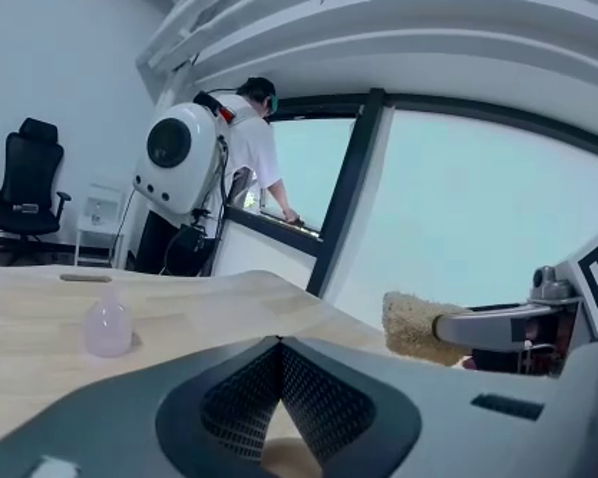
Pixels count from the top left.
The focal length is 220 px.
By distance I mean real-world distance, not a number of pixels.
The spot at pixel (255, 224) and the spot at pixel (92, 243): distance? approx. 164.9 cm
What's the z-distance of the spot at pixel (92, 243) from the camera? approx. 151.8 cm
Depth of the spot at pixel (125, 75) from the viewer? approx. 135.4 cm
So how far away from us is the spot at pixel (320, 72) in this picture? approx. 99.6 cm
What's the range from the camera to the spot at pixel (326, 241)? approx. 108.0 cm
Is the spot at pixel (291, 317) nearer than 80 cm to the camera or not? yes
